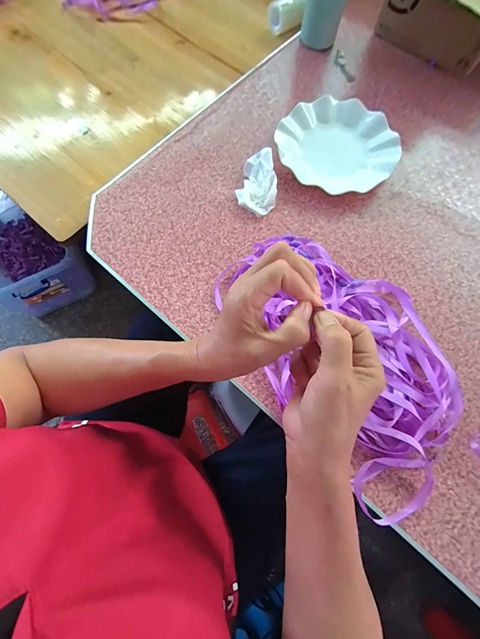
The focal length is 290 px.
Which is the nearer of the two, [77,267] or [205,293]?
[205,293]

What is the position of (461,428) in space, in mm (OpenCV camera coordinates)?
(270, 133, 358)

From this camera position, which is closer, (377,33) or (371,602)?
(371,602)

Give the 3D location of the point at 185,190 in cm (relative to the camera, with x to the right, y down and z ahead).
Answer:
(-8.4, -19.9, 45.3)

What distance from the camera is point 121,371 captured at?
11.63 inches

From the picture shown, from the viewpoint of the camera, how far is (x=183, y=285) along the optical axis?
15.98 inches

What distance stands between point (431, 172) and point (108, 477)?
1.972 ft

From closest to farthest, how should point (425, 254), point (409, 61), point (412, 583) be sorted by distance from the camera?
point (425, 254) → point (409, 61) → point (412, 583)

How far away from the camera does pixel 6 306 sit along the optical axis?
116.2cm

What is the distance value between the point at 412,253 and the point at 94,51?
0.69 metres

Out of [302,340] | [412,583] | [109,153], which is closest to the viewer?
[302,340]

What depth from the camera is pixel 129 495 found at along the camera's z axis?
10.06 inches

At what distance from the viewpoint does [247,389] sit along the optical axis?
366mm

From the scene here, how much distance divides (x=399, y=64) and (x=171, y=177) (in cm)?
47.5

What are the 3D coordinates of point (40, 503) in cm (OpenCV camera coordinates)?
(-12.6, 11.6, 18.5)

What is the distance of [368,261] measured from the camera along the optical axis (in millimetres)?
423

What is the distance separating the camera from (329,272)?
39.4 cm

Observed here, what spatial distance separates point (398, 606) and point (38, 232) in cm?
172.9

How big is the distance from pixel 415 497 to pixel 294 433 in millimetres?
206

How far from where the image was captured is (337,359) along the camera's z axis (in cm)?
21.6

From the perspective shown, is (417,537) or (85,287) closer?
(417,537)

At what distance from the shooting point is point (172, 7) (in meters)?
0.62

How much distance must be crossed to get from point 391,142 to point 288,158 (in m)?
0.16
